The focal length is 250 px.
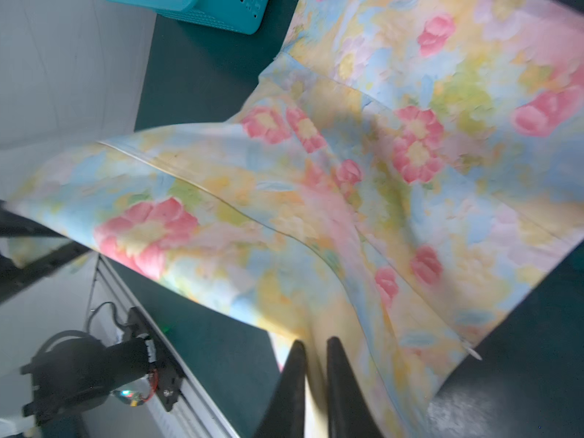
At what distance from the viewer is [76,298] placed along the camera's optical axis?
0.675 m

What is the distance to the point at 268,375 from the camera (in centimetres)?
31.4

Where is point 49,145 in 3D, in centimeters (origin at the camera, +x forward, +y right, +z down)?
(52.8, -48.0, -13.9)

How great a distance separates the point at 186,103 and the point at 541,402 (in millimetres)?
583

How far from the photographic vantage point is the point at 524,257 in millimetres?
166

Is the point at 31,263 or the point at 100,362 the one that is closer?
the point at 31,263

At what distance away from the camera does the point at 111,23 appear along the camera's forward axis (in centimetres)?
51.6

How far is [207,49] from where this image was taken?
17.32 inches

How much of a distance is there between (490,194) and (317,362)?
0.183 meters

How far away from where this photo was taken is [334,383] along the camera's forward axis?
0.072m

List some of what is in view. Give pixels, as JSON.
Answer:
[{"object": "basket", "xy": [219, 11]}]

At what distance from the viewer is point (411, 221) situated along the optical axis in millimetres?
210

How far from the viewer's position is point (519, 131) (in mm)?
167

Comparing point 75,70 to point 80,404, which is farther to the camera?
point 75,70

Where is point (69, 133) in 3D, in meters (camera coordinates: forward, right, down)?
(0.541, -0.455, -0.165)

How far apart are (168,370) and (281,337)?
0.438 meters

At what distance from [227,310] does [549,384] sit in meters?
0.227

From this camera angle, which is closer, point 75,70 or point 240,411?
point 240,411
